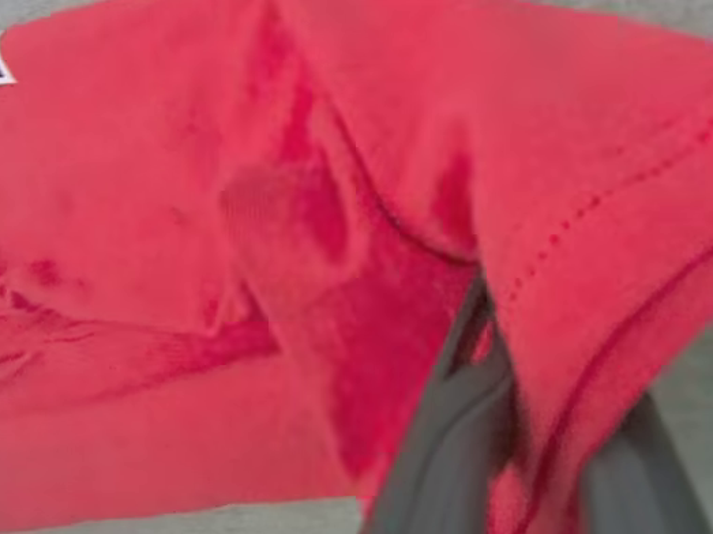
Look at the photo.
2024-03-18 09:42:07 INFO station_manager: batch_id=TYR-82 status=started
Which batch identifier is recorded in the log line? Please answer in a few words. Batch TYR-82
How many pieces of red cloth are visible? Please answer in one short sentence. There is one piece of red cloth visible.
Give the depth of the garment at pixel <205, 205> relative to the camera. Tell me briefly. Roughly 189 mm.
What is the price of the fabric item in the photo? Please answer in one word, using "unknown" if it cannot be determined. Unknown
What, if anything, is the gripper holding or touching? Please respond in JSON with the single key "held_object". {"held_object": "red fabric"}
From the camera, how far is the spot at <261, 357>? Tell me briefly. 187 mm from the camera.
